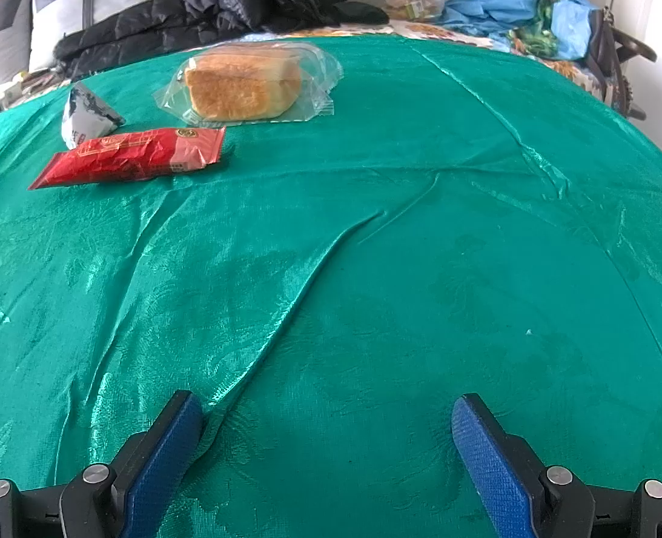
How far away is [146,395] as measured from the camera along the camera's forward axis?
0.118m

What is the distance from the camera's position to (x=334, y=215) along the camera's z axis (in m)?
0.182

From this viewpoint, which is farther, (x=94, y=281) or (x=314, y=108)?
(x=314, y=108)

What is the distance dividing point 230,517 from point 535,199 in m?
0.220

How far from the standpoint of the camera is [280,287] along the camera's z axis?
0.152m

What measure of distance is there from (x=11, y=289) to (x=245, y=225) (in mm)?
140

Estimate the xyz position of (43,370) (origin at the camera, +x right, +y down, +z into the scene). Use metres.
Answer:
(-0.123, 0.041, 0.120)

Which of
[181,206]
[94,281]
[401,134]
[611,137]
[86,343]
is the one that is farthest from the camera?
[611,137]

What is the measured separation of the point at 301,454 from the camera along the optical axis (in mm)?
107

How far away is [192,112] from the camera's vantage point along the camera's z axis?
9.77 inches

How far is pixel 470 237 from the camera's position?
0.568ft

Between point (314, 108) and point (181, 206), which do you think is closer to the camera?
point (181, 206)

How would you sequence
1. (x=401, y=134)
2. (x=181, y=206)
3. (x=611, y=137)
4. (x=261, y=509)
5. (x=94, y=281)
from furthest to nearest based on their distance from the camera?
(x=611, y=137)
(x=401, y=134)
(x=181, y=206)
(x=94, y=281)
(x=261, y=509)

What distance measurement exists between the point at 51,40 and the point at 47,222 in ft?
4.047

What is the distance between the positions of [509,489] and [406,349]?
70mm

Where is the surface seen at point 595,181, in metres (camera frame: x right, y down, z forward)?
(0.195, -0.069, 0.220)

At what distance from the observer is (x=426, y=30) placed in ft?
2.823

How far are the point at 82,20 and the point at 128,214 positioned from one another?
3.969 feet

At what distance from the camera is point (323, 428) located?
0.113m

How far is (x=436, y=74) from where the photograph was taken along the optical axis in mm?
343

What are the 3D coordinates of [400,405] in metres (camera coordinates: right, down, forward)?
(0.024, 0.046, 0.119)

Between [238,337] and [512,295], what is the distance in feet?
0.383

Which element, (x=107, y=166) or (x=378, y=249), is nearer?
(x=378, y=249)
